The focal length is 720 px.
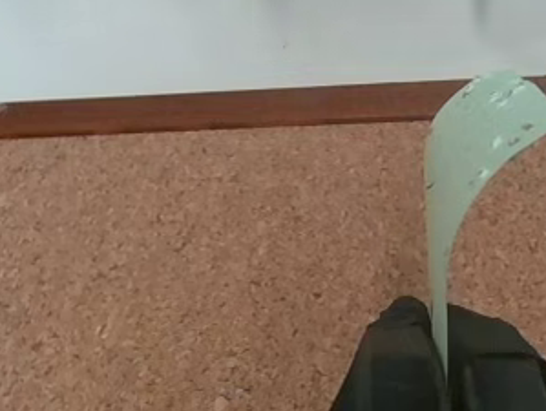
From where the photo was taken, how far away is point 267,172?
215 mm

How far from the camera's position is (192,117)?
242mm

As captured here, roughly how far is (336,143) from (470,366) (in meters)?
0.153

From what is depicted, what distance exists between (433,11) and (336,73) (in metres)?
0.056

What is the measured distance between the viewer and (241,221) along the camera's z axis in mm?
201

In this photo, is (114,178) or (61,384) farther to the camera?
(114,178)

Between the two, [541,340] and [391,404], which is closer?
[391,404]

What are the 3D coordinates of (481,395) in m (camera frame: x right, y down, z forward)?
(0.020, 0.018, 0.065)

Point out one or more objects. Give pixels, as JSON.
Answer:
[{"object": "pale green note", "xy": [488, 128]}]

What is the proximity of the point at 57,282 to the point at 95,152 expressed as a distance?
0.056 m

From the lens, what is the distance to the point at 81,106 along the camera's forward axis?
0.842ft

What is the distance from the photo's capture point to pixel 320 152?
0.218 metres

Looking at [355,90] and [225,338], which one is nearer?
[225,338]

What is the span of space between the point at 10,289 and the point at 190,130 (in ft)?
0.245

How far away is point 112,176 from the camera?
0.228 metres

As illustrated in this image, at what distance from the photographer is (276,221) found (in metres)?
0.198

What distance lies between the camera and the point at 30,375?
0.175 meters

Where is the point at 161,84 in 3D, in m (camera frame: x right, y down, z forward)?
(-0.040, -0.044, 0.281)
